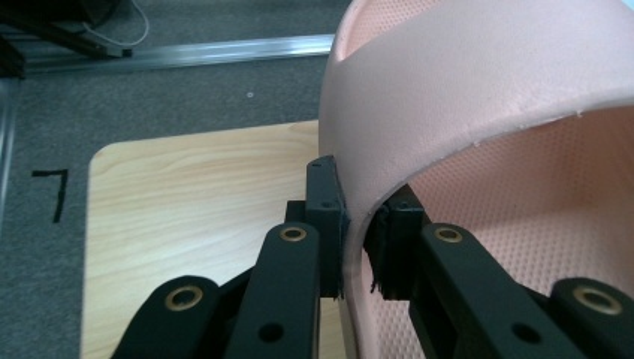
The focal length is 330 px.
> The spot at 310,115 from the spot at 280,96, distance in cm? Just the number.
12.6
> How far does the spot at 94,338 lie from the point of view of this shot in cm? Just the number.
27.5
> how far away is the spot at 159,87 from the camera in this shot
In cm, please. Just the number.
109.3
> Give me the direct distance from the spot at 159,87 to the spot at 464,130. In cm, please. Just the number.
120.7
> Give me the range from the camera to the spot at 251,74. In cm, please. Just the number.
114.8
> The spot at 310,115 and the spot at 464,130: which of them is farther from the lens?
spot at 310,115
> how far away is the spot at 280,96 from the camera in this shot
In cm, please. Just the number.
112.8
